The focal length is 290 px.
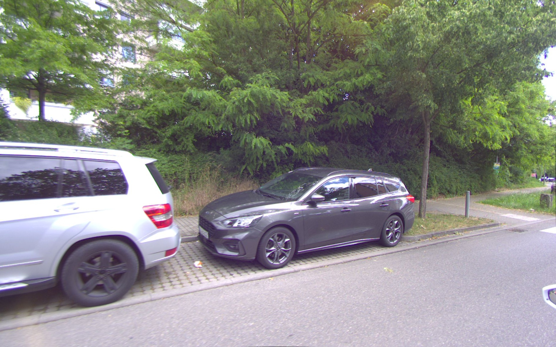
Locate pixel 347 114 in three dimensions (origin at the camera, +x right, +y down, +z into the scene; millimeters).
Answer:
(2028, -1757, 8551)

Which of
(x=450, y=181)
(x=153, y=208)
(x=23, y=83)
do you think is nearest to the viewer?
(x=153, y=208)

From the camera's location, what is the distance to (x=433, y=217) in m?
8.04

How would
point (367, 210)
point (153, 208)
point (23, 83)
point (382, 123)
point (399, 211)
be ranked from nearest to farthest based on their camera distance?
point (153, 208) < point (367, 210) < point (399, 211) < point (23, 83) < point (382, 123)

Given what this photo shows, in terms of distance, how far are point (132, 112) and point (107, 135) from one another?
4.05 ft

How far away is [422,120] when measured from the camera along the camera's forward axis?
8075 mm

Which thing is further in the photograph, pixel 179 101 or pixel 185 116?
pixel 179 101

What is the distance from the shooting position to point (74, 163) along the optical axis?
3059 millimetres

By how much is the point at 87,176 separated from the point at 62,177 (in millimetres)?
227

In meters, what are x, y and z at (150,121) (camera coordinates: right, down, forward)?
(-4.05, -1.63, 8.90)

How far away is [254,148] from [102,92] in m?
5.22

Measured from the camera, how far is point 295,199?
454 centimetres

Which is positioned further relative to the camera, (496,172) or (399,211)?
(496,172)

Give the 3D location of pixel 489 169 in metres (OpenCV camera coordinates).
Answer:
(15.09, -0.39, 20.53)

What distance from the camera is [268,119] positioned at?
10532 mm

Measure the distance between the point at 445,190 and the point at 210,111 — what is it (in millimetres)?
13560

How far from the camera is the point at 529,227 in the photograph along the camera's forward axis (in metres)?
7.86

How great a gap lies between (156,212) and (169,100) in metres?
5.46

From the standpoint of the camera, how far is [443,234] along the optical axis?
6619mm

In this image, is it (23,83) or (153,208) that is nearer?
(153,208)

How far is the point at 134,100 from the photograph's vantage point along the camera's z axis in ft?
28.7

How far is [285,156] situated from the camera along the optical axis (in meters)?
10.1

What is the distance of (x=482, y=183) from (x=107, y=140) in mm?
20938
